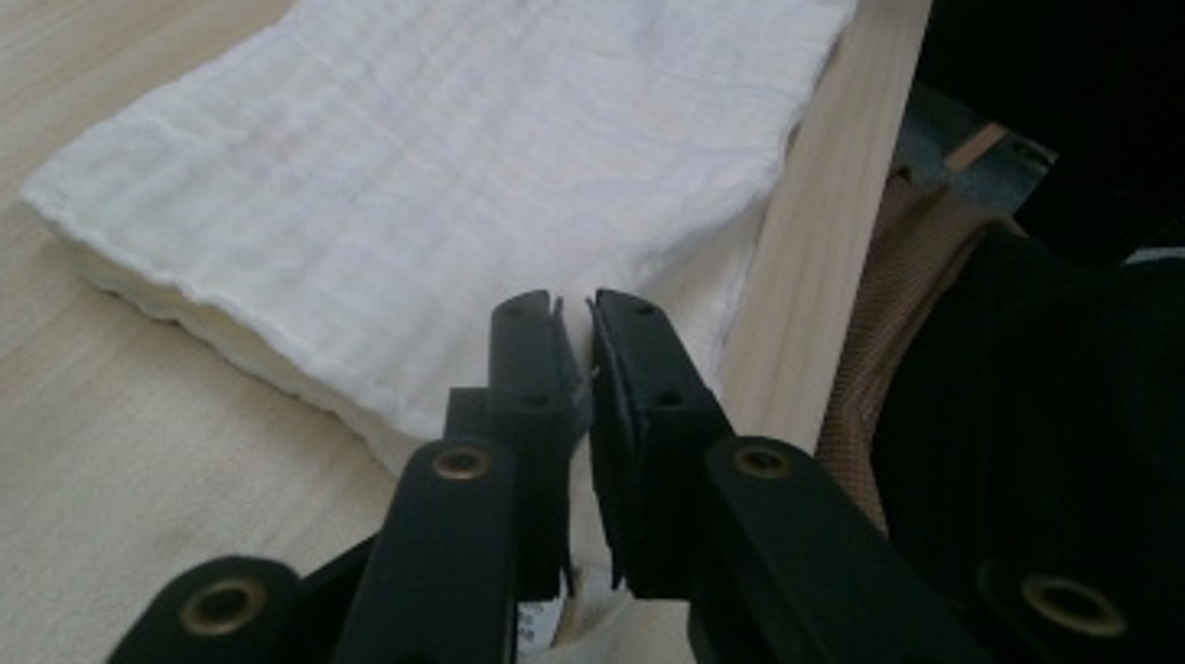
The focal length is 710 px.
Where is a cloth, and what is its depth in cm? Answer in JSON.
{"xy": [496, 128], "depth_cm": 17.8}
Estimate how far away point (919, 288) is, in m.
0.29
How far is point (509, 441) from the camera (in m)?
0.08
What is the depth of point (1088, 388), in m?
0.23
